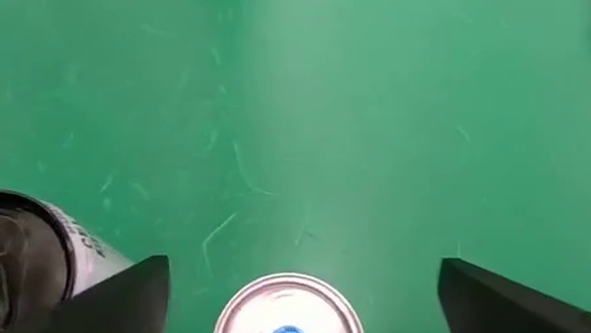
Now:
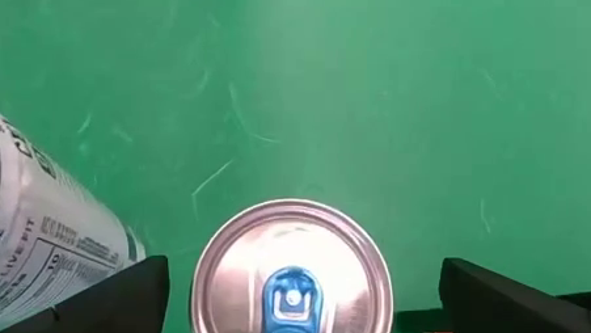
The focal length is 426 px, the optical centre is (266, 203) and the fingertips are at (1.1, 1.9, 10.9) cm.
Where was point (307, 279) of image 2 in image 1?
out of view
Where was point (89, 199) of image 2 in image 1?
[121, 260]
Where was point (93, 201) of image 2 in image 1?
[122, 259]
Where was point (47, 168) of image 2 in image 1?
[100, 251]
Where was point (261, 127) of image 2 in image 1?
[262, 182]
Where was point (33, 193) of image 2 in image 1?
[94, 276]
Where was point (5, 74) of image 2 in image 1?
[36, 136]
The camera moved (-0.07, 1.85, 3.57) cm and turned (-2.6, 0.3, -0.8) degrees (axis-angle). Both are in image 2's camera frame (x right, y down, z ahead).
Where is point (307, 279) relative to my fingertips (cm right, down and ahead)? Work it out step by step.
Match in image 1: out of view, so can't triangulate
Depth ≈ 11.2 cm
Right of the camera = (x − centre x) × depth / focal length = (307 − 266) × 11.2 / 426 = 1.1 cm
Down from the camera = (y − centre y) × depth / focal length = (279 − 203) × 11.2 / 426 = 2.0 cm
Offset = (right, down, depth) − fingertips = (1.1, 2.0, 11.2) − (1.1, 1.9, 10.9) = (0.0, 0.1, 0.3) cm
Would the fingertips close on that exact spot? yes
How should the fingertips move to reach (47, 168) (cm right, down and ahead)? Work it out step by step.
Match in image 1: (100, 251)
Lens distortion: small
With the camera's turn undone = (100, 251) rotated by (2.6, -0.3, 0.8) degrees = (98, 229)
Disparity in y = 229 − 168 = 61 px
Pixels from centre = 229 − 203 = 26 px
Depth = (focal length × move down − pixels from centre × move ahead) / disparity = (426 × 1.85 − 26 × 3.57) / 61 = (788.1 − 92.82) / 61 = 695.28 / 61 = 11.4 cm
Right of the camera = (x − centre x) × depth / focal length = (47 − 266) × 11.4 / 426 = -5.9 cm
Down from the camera = (y − centre y) × depth / focal length = (168 − 203) × 11.4 / 426 = -0.9 cm
Offset = (right, down, depth) − fingertips = (-5.9, -0.9, 11.4) − (1.1, 1.9, 10.9) = (-7.0, -2.8, 0.5) cm
Would the fingertips close on that exact spot? no
